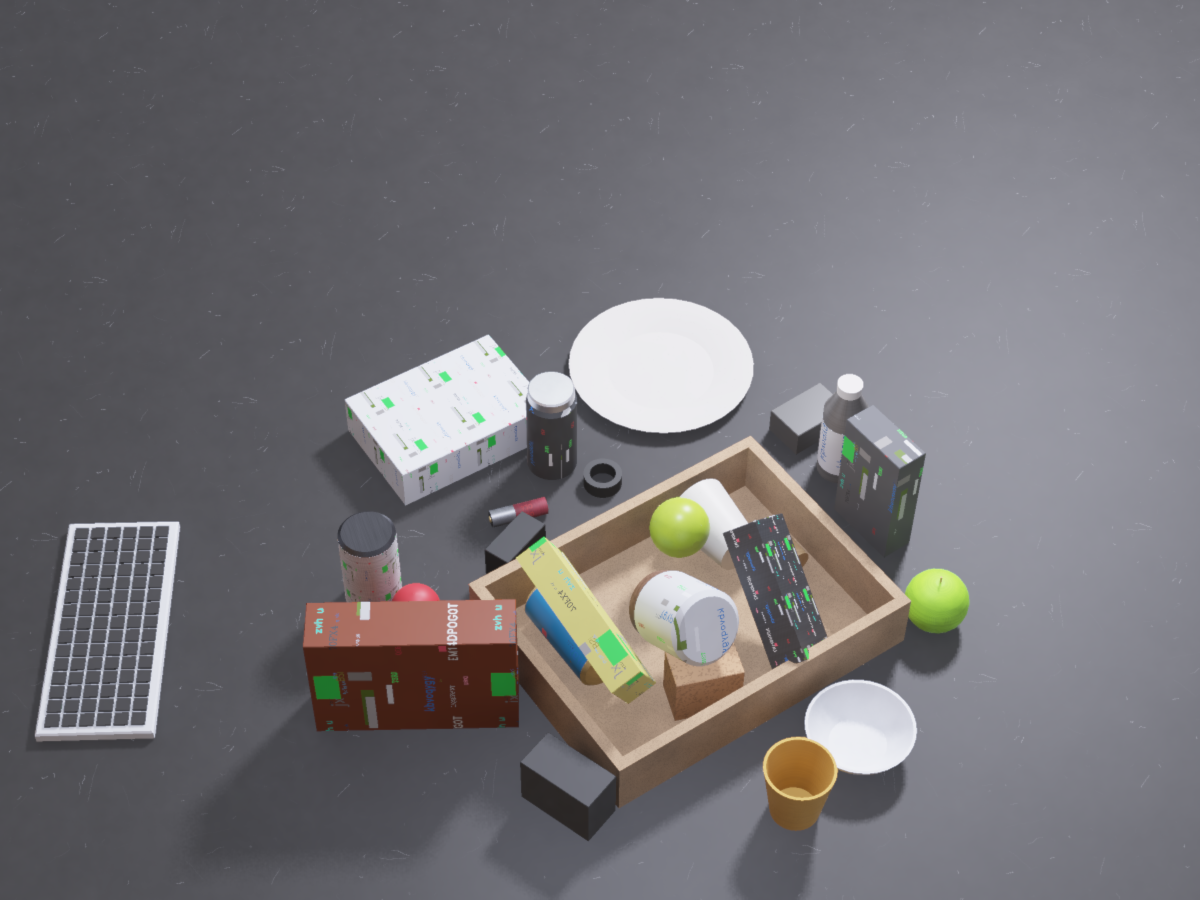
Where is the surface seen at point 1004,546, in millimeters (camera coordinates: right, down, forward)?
(484, 115, 2551)

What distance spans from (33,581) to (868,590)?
0.976 meters

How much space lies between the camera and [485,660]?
2.277m

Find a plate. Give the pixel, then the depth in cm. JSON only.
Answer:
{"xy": [661, 365], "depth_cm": 273.7}

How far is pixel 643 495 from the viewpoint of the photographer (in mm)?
2501

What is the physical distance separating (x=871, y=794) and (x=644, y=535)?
427mm

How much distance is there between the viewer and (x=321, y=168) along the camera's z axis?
9.799ft

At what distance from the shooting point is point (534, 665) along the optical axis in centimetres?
234.0

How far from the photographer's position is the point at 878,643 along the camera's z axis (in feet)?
7.953

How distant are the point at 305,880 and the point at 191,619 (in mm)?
378

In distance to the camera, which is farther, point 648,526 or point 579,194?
point 579,194

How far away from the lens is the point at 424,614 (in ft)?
7.478

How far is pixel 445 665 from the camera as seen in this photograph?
2.282 meters

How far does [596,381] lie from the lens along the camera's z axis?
2709mm

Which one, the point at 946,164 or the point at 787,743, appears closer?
the point at 787,743

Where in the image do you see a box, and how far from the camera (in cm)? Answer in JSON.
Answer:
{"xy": [879, 480], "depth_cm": 246.3}

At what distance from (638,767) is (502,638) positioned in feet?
0.658

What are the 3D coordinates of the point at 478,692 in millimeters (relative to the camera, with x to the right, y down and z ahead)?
(-132, 264, 2322)

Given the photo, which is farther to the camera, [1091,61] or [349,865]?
[1091,61]
